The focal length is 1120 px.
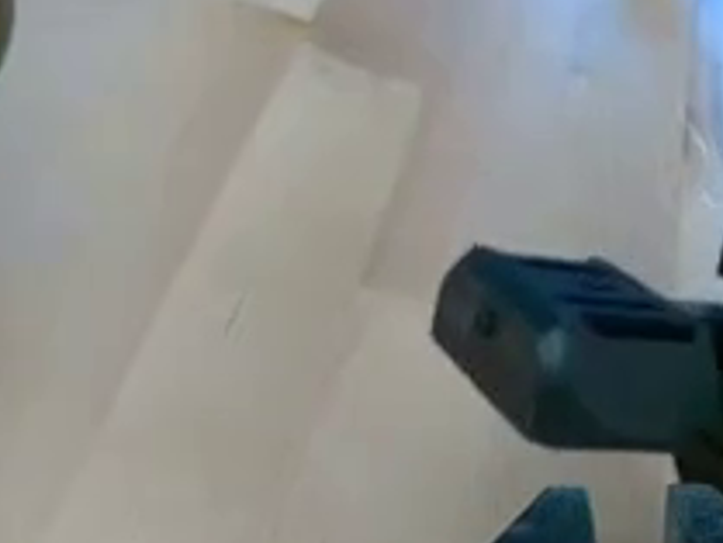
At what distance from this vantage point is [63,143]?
335 mm

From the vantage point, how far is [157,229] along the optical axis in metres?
0.32

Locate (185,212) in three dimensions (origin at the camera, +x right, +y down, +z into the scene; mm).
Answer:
(-49, -16, 326)

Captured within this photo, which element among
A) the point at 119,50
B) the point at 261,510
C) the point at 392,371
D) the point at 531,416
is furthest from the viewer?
the point at 119,50

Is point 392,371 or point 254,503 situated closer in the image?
point 254,503

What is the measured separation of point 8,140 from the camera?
0.33 meters

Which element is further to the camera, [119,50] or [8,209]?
[119,50]

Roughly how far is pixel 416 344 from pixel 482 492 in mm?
49

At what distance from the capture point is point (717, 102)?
1.415ft

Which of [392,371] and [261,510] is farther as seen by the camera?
[392,371]

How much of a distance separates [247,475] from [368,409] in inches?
1.50

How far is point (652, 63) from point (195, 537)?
276 millimetres

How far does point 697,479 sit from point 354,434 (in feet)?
0.32

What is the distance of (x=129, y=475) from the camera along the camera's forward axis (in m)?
0.26

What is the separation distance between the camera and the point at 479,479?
0.28 metres

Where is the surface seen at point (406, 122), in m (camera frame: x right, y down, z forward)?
(0.016, -0.049, 0.376)

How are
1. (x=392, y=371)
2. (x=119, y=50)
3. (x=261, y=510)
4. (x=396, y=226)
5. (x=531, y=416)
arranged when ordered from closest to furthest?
(x=531, y=416) → (x=261, y=510) → (x=392, y=371) → (x=396, y=226) → (x=119, y=50)

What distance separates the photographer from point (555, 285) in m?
0.19

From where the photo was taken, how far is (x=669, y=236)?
367 millimetres

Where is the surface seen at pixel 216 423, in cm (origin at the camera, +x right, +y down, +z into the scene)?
(-3.5, 3.8, 27.9)

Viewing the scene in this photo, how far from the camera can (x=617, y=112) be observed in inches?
16.13

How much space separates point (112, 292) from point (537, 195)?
0.14 metres

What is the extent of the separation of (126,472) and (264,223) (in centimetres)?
9.3
